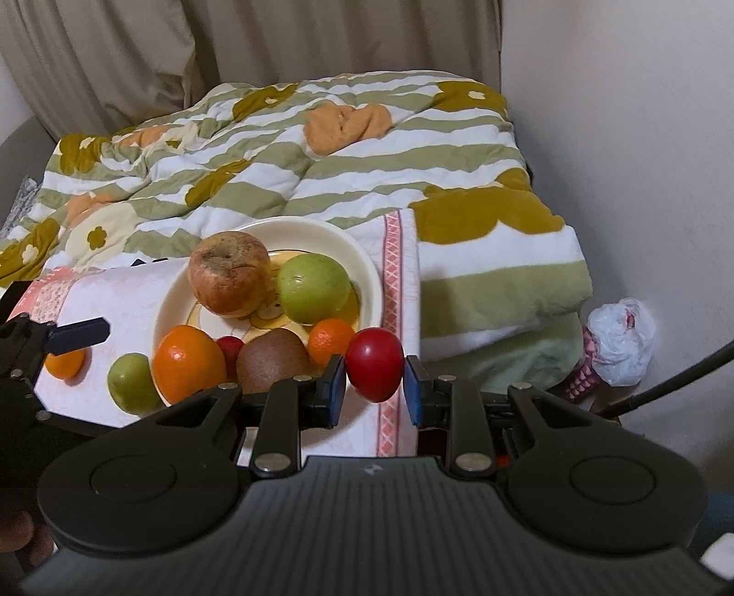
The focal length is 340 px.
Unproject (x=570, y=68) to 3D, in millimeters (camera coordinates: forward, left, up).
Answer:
(568, -455, 485)

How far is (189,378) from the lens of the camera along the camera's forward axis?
0.190 metres

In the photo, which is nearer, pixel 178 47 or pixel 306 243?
pixel 306 243

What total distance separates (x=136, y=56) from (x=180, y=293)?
1.340 metres

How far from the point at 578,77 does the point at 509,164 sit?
0.291 m

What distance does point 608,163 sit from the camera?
0.539m

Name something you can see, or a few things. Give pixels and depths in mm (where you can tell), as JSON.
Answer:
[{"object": "striped quilt", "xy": [321, 174], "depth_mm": 729}, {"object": "small tangerine", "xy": [64, 364]}, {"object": "white plastic bag", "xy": [622, 342], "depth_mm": 473}, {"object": "small red fruit", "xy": [229, 346], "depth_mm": 240}, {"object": "green fruit", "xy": [131, 382], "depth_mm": 214}]

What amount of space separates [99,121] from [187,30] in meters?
0.664

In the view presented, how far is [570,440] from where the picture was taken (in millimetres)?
57

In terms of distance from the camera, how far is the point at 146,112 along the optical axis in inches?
43.52

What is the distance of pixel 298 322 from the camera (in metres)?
0.248

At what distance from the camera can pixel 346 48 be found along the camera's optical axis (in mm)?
1084

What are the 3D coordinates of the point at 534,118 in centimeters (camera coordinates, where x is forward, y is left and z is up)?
(84.3, -48.1, 48.2)

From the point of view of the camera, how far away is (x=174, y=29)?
0.836 meters

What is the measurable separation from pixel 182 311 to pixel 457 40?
4.352 ft

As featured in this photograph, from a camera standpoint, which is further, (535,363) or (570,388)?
(570,388)

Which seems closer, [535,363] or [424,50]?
[535,363]

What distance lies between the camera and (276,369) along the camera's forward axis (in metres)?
0.208
